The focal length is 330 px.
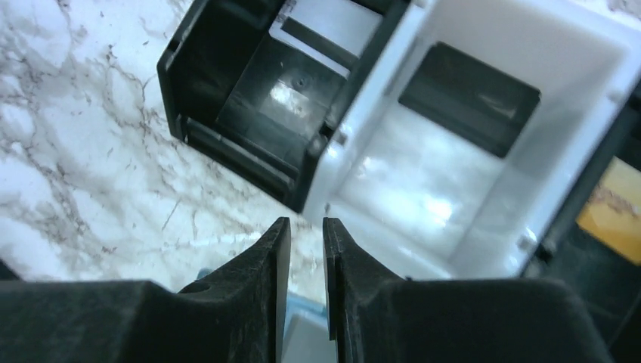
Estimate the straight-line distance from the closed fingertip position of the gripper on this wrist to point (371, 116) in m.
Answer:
0.08

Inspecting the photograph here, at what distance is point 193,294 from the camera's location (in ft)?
0.22

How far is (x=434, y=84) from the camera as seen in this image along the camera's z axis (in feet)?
0.83

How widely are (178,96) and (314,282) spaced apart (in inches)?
6.69

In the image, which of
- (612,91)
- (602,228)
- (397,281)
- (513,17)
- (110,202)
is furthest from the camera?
(110,202)

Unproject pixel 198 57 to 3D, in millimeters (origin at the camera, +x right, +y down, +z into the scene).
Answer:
(-84, -86, 221)

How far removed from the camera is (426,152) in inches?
9.89

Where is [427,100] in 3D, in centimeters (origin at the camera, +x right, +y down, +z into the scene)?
(8.1, -6.4, 25.2)

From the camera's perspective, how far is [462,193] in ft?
0.81

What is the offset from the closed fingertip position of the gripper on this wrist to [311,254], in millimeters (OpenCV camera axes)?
(-3, 38, 113)

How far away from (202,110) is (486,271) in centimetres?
22.4

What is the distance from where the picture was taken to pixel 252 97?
0.900 ft

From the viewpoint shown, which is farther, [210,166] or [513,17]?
[210,166]

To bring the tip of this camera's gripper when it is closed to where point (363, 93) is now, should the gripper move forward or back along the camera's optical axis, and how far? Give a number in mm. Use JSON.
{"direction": "forward", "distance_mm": 34}

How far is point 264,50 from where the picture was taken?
0.899 ft

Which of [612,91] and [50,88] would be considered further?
[50,88]

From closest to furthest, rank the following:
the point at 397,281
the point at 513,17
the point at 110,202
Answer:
the point at 397,281 → the point at 513,17 → the point at 110,202

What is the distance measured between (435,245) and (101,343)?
0.798 ft

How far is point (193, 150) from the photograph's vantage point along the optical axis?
28.2 centimetres

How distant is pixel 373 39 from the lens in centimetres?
18.6

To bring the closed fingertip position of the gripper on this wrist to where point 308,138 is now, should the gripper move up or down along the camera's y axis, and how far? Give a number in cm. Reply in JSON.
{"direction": "up", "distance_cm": 5.5}

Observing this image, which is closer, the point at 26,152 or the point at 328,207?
the point at 328,207

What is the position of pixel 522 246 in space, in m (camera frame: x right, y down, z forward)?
(0.103, 0.032, 0.167)

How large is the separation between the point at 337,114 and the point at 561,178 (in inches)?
4.76

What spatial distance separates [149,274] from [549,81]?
0.34 metres

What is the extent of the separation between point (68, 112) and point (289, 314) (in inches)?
10.80

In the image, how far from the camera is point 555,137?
7.37 inches
